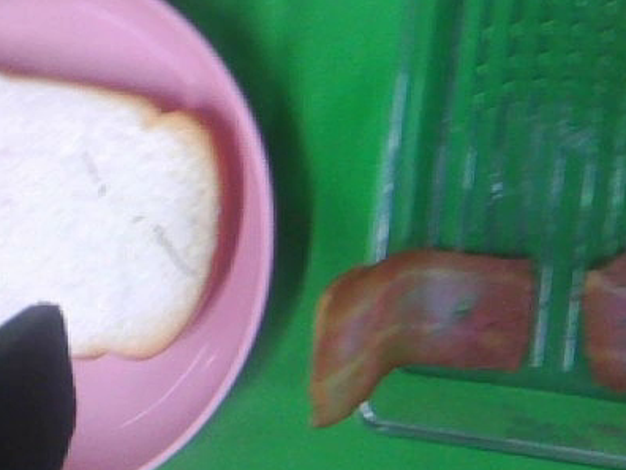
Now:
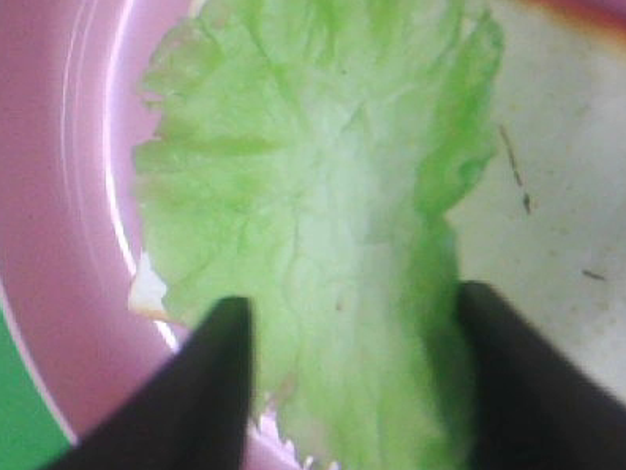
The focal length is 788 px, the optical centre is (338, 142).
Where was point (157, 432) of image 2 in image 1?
on the gripper
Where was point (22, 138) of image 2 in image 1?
out of view
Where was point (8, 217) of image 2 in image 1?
out of view
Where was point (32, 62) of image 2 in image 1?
out of view
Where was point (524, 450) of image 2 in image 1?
on the gripper
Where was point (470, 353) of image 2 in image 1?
on the gripper
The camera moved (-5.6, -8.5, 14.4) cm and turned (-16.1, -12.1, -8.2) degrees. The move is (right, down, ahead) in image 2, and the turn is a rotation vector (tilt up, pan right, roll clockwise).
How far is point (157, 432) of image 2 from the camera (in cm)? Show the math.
In image 1: it moves with the camera, so can't triangulate
Depth by eye: about 8.1 cm
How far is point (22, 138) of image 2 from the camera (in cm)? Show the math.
In image 1: out of view, so can't triangulate
Depth by eye: about 20.2 cm
